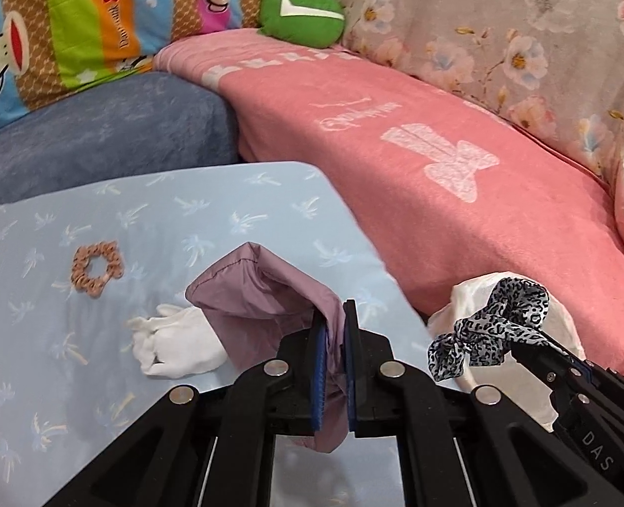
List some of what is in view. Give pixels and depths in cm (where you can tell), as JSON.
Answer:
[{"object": "brown scrunchie", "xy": [99, 269], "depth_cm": 30.7}, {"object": "light blue sheet", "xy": [31, 304]}, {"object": "mauve cloth bag", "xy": [256, 299], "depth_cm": 13.0}, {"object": "striped monkey-print quilt", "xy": [56, 3]}, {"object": "green cushion", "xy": [301, 16], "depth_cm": 91.5}, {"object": "white glove", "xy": [176, 346], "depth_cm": 24.6}]

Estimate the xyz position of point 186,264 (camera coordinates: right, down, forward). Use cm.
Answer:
(-14.6, 1.4, 33.8)

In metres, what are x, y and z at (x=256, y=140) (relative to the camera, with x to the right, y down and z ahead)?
(-0.130, -0.257, 0.668)

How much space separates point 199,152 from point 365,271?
1.785ft

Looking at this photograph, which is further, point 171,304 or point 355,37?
point 355,37

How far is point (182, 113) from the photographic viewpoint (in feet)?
2.038

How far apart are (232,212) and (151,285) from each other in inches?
5.91

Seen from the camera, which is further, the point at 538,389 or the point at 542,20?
the point at 542,20

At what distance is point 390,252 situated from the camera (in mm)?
540

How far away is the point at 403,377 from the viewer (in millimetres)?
78

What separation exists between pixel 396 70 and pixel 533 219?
81.0 centimetres

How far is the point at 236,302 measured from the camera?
0.133 meters

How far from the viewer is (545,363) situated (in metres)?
0.119

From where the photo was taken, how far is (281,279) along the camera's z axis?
12.2 centimetres

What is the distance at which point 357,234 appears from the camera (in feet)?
1.381

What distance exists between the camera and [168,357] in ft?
0.795

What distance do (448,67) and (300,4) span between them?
611 mm
